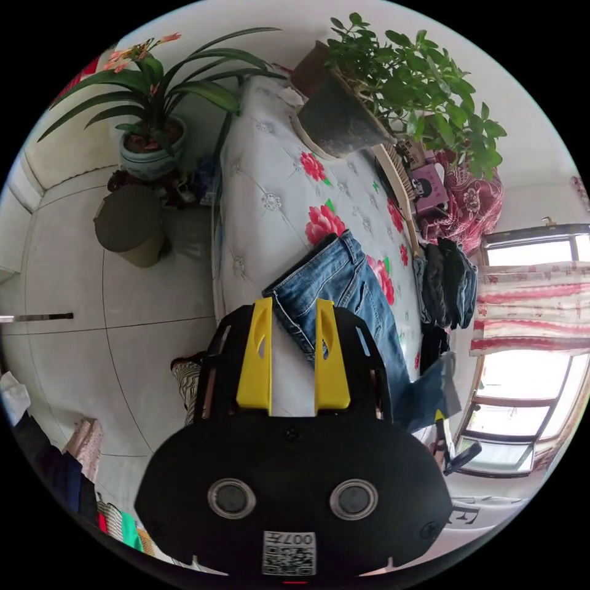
pixel (298, 293) depth estimate = 24.6cm
pixel (363, 241) depth estimate = 42.4cm
nearer item, pixel (263, 279) vs pixel (391, 233) = Pixel (263, 279)
closer to viewer pixel (418, 311) vs pixel (307, 257) = Pixel (307, 257)
d(pixel (263, 279), pixel (391, 233)) = 51.5cm
distance from pixel (298, 293) to pixel (307, 257) = 6.8cm
range to pixel (387, 267) = 49.5cm
